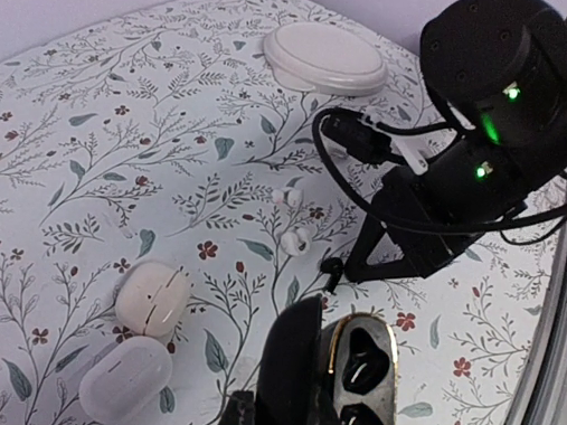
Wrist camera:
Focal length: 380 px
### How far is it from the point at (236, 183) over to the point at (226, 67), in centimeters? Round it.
20 cm

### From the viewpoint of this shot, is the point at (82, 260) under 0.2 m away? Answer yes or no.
no

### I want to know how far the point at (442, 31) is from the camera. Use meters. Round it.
0.16 m

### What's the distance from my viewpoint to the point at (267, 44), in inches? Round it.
19 in

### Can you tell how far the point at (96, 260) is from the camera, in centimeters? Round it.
27 cm

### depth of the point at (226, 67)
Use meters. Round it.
0.47 m

